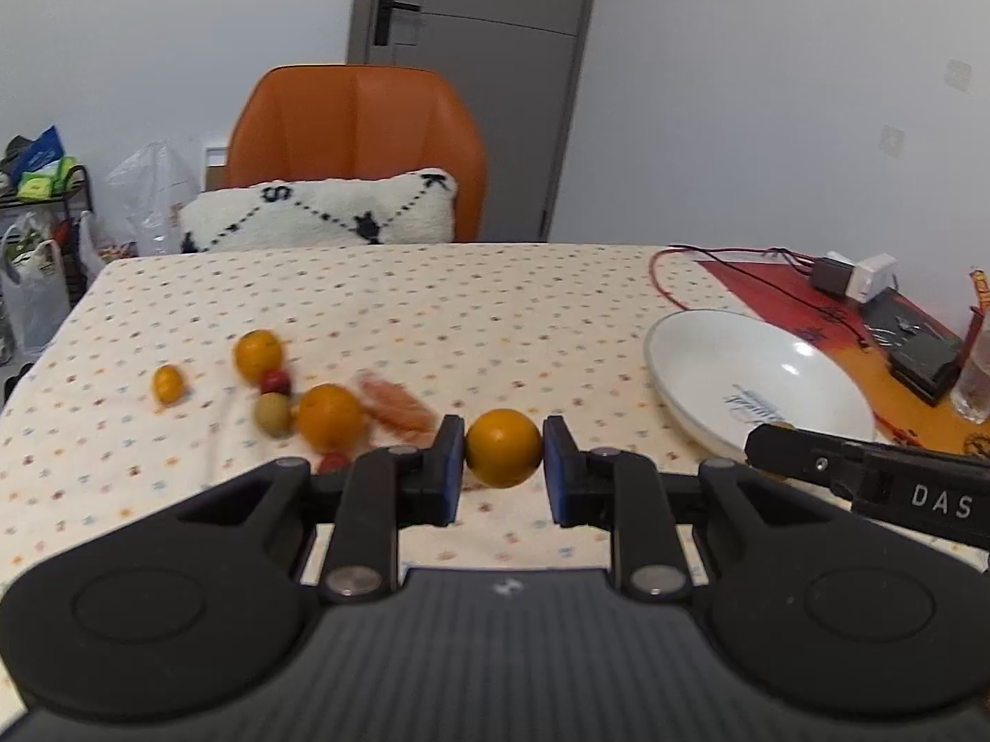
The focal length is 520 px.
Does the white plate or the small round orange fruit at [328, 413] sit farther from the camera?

white plate

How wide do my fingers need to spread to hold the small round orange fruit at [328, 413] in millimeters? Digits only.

42

